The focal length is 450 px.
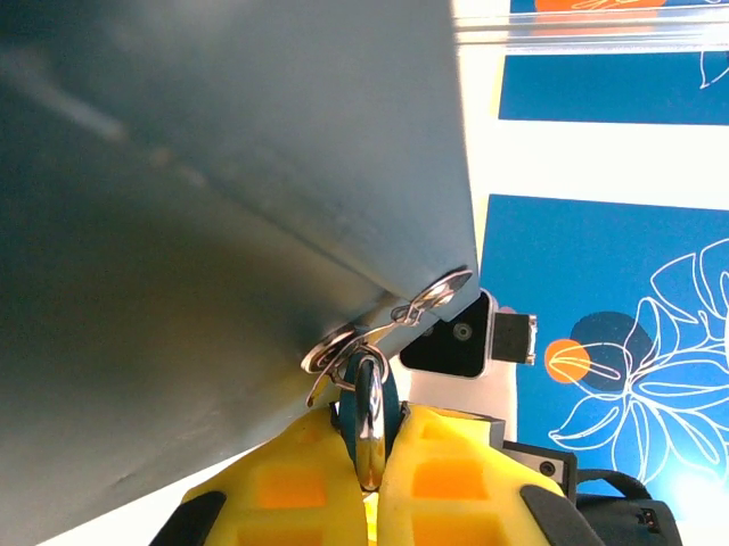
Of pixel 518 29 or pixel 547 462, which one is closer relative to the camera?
pixel 547 462

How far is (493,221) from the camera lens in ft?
2.202

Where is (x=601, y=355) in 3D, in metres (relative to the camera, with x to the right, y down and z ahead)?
(0.331, 0.116, 0.621)

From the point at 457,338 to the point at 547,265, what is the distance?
0.492 meters

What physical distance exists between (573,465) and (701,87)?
653 millimetres

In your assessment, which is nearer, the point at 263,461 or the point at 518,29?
the point at 263,461

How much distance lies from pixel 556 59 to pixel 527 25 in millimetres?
66

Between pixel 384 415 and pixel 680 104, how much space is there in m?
0.728

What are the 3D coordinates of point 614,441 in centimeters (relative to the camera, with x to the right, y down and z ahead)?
(34.3, 23.3, 61.0)

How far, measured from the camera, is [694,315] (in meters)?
0.592

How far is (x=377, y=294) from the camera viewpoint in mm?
93

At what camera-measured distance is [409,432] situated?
8.1 centimetres

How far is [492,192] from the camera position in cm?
67.4

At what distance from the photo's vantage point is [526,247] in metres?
0.656

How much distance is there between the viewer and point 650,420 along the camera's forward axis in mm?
599

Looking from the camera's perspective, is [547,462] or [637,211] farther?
[637,211]

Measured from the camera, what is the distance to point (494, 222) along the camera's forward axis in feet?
2.200

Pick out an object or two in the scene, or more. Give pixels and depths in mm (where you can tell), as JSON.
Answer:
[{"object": "small blue padlock", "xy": [385, 400], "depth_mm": 83}, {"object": "dark tin box", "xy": [228, 171]}]
